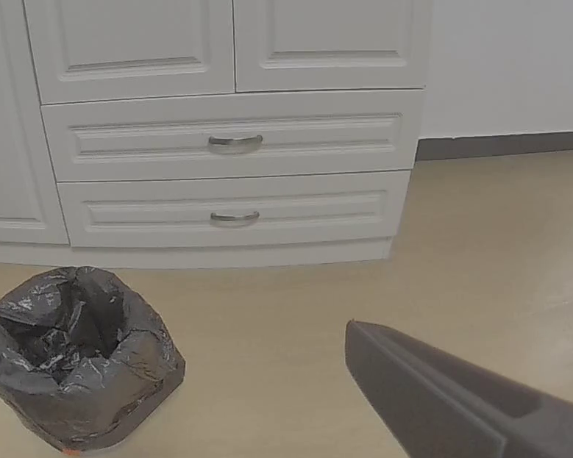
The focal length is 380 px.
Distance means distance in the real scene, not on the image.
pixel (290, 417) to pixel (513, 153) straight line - 151.2 cm
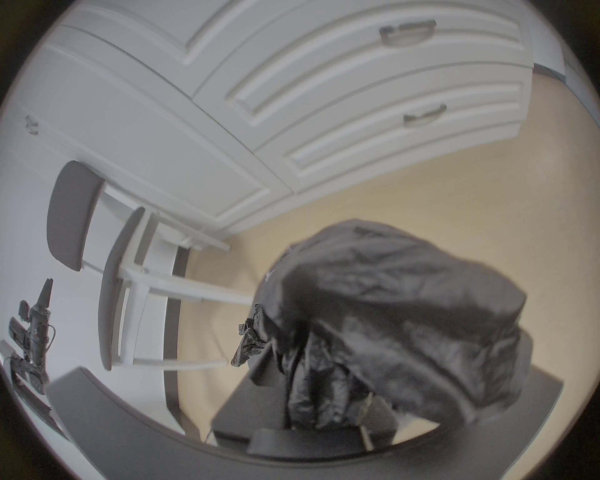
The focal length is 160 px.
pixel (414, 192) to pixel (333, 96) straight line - 30.6 cm
